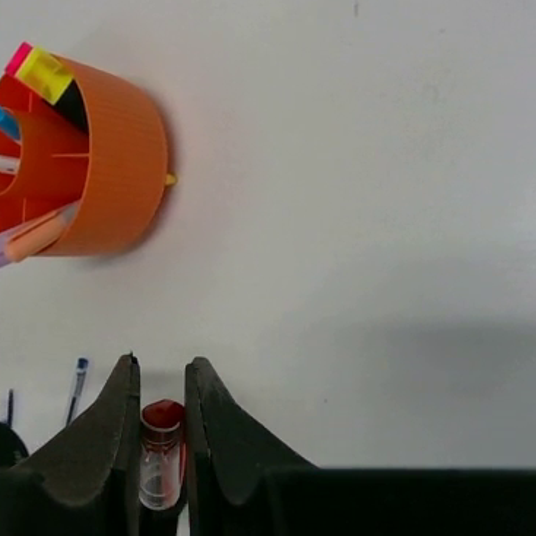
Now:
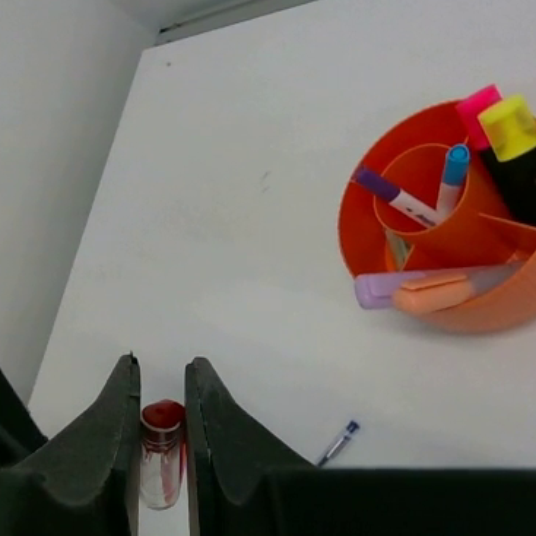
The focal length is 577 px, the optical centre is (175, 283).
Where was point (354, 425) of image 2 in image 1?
[83, 361]
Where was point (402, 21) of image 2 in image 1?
out of view
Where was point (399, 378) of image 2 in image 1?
[99, 309]
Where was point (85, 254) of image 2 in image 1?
out of view
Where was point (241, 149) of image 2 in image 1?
out of view
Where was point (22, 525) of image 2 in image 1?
on the gripper
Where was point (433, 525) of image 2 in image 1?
on the gripper
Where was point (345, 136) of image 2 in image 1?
hidden
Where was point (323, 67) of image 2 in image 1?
out of view
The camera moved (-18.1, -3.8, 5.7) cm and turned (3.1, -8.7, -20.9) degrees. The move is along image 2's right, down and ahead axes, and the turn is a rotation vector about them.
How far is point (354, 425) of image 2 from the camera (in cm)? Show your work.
Match in image 1: (83, 361)
Lens distortion: small
With the camera's turn undone = (83, 361) rotated by (-3.1, 8.7, 20.9) degrees = (142, 369)
Disparity in x = 142 - 354 = -212 px
Pixels from centre = 142 - 175 = -33 px
Depth = (focal length * move right - pixels from centre * move ahead) / disparity = (577 * (-18.1) - (-33) * 5.7) / (-212) = (-10443.7 - (-188.1)) / (-212) = -10255.6 / (-212) = 48.4 cm
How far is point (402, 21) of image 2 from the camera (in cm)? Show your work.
Match in image 1: out of view, so can't triangulate
Depth by eye ~ 55.9 cm
